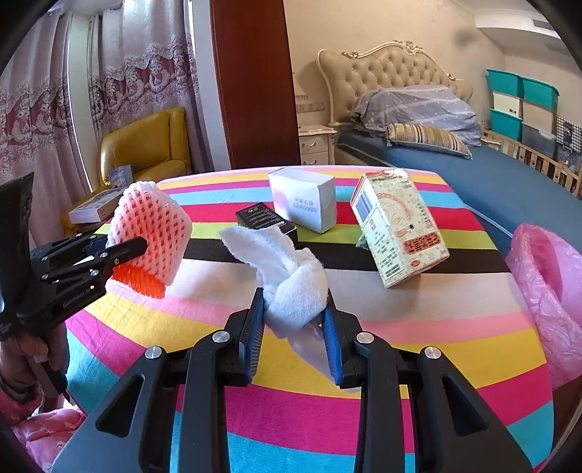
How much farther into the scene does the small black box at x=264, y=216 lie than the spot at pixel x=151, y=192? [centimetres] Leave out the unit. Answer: 6.8
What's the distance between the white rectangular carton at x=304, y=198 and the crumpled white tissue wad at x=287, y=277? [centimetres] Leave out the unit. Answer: 17.7
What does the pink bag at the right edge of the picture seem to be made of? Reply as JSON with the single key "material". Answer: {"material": "plastic"}
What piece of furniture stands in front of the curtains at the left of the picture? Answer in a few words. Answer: A yellow-brown armchair
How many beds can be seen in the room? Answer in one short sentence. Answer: There is one bed.
